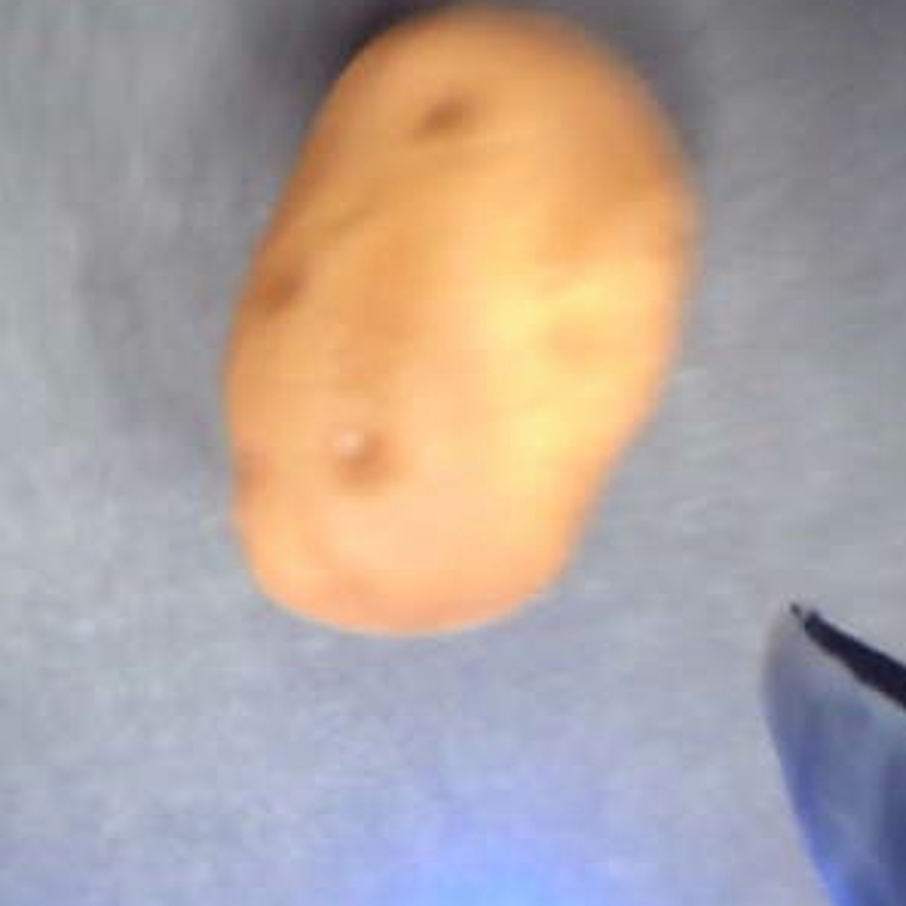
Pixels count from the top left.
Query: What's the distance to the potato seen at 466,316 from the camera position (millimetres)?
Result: 191 millimetres.
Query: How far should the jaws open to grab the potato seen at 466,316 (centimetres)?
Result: 6.1 centimetres.
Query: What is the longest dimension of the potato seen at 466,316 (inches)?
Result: 3.7 inches.
